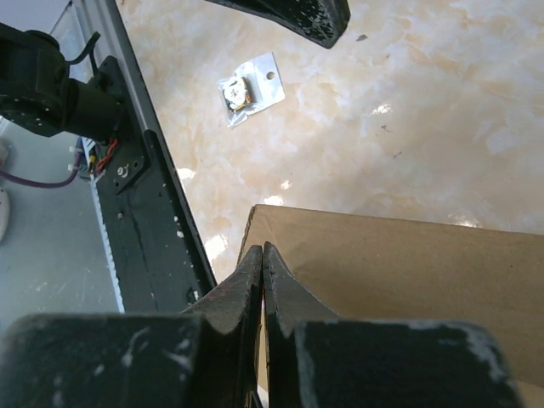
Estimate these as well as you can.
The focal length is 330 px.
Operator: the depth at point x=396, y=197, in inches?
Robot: 9.1
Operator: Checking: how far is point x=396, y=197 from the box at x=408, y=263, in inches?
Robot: 4.1
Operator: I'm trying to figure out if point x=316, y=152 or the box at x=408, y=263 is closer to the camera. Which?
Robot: box at x=408, y=263
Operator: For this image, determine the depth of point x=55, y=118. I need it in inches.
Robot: 14.0
